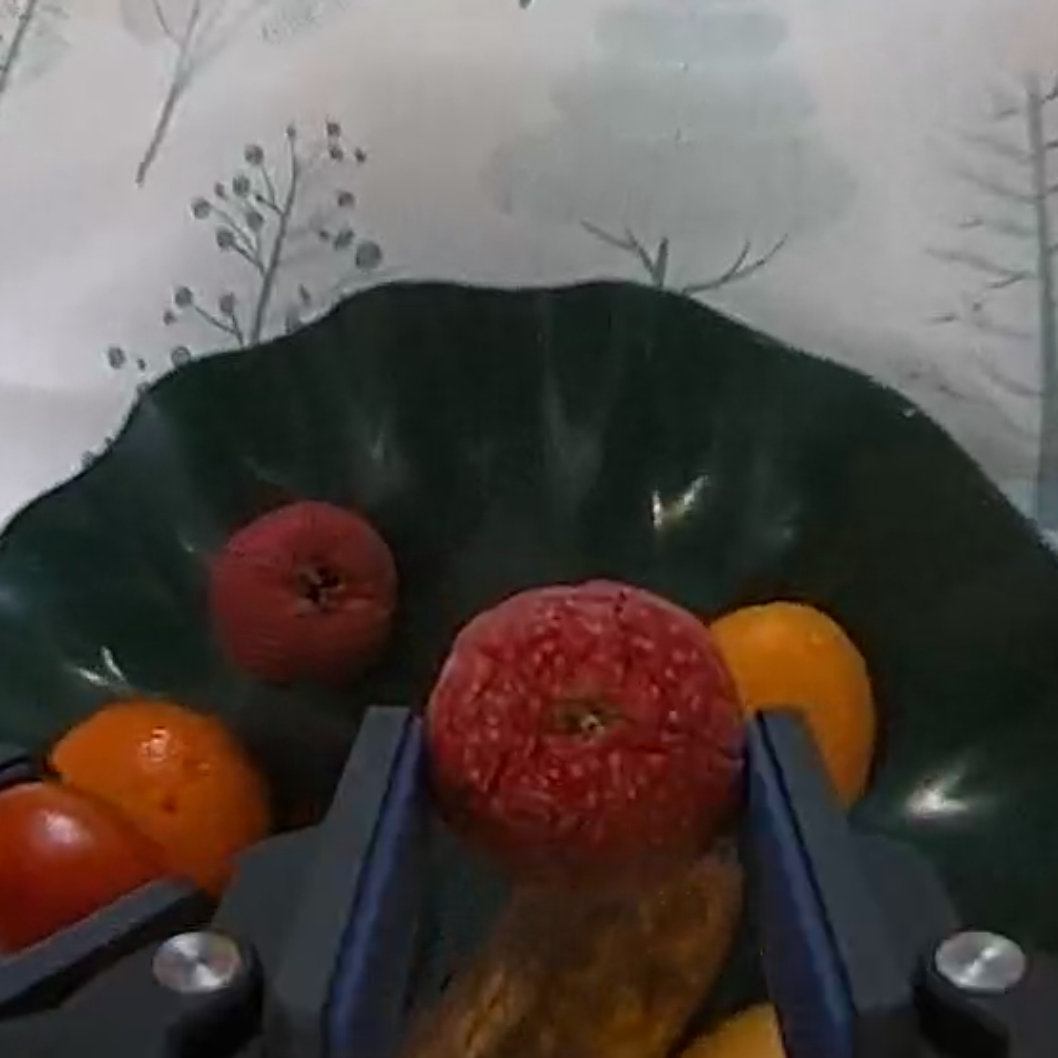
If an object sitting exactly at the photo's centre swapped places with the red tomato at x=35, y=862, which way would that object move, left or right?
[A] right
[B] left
B
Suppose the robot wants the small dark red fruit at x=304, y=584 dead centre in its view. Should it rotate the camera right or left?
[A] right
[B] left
B
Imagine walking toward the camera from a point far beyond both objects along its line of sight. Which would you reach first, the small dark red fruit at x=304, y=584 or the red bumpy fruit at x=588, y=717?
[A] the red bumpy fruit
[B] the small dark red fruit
B
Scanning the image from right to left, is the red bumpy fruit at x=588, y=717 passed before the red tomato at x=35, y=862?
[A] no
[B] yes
B
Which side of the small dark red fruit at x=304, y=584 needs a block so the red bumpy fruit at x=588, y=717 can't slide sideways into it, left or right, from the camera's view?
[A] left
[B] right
B
